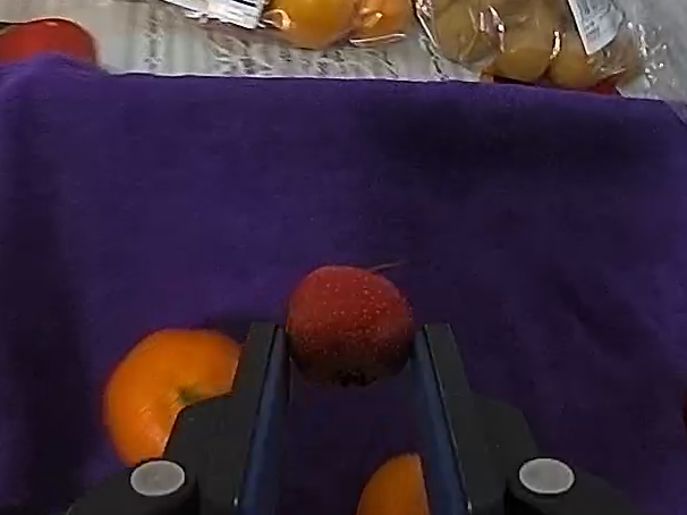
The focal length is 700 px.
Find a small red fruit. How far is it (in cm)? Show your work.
Position in the image: (348, 324)
Endpoints: (286, 325), (414, 325)
Apparent size = 414 − 286 = 128 px
Actual size ≈ 2.2 cm
Distance from the camera = focal length × actual size / apparent size = 700 × 2.2 / 128 = 12.0 cm
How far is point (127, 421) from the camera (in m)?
0.154
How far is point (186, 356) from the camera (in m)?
0.160
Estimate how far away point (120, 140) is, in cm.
20.7
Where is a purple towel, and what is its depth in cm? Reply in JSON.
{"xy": [594, 259], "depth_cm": 25.4}
